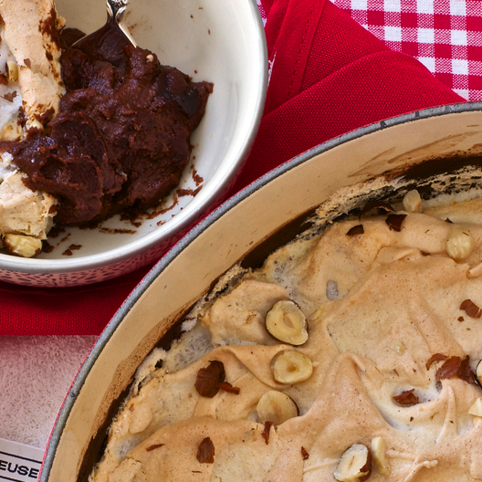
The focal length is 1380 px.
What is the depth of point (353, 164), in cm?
53.6
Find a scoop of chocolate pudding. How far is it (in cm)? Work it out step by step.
Pixel: (113, 132)
Opposite edges: (56, 222), (168, 65)
Span in pixels = √((168 - 56)² + (222 - 65)²) = 193 px
Physical span ≈ 7.7 cm
Distance = focal length × physical span / span in pixels = 1380 × 7.7 / 193 = 55.1 cm
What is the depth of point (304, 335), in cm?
54.2
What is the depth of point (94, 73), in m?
0.559
